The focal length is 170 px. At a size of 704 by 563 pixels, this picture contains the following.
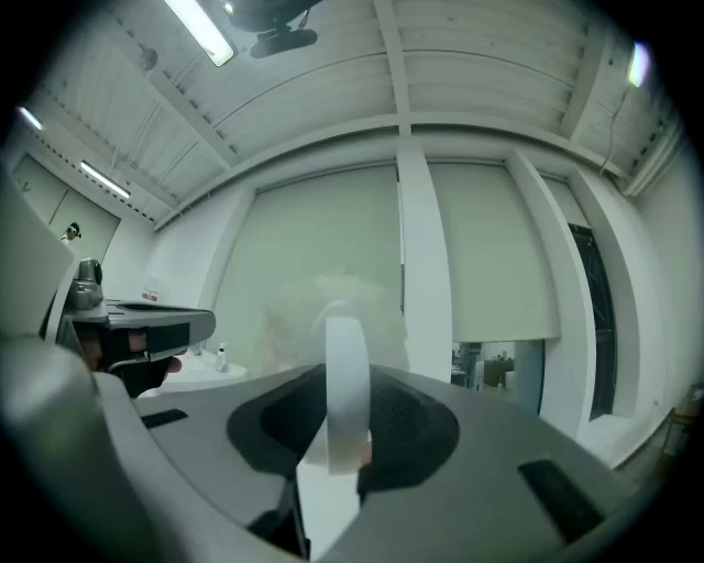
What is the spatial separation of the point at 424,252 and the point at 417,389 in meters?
0.87

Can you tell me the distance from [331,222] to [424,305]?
3.097ft

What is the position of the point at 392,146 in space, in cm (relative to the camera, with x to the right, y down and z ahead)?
(39.7, -127.3, 126.0)

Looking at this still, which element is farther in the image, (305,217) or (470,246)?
(305,217)

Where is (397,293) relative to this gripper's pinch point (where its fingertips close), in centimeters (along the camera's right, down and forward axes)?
(29.0, 0.2, 84.4)

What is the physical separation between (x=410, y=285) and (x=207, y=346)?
1.69 metres

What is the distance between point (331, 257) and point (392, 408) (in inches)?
44.00

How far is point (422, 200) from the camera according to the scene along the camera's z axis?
95.9cm

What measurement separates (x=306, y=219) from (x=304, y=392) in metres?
1.48

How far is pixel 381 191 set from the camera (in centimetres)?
129.3

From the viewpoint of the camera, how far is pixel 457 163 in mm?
1197

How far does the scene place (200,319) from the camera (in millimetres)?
132

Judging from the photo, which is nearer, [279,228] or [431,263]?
[431,263]

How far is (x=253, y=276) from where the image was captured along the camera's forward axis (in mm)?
1284

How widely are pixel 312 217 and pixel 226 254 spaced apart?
1.00 m

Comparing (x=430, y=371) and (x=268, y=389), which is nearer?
(x=268, y=389)

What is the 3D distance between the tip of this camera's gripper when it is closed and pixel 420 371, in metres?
0.69

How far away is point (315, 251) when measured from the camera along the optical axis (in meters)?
1.21

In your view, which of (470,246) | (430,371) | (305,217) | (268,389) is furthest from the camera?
(305,217)

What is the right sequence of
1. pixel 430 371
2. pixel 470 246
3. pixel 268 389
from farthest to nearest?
1. pixel 470 246
2. pixel 430 371
3. pixel 268 389

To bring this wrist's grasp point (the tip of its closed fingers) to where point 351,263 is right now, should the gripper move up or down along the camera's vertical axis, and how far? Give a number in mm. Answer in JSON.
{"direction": "up", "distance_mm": 189}

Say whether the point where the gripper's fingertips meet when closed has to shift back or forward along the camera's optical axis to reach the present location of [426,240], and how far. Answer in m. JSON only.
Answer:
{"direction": "forward", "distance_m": 0.746}

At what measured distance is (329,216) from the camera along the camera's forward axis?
1.32m

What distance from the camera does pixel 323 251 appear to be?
1.19 metres

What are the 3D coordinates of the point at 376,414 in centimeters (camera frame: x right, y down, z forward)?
(1.7, 8.1, 8.7)

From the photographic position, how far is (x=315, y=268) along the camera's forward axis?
1.15 m

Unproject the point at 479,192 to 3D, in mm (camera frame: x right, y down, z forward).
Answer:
(1044, -733, 1039)
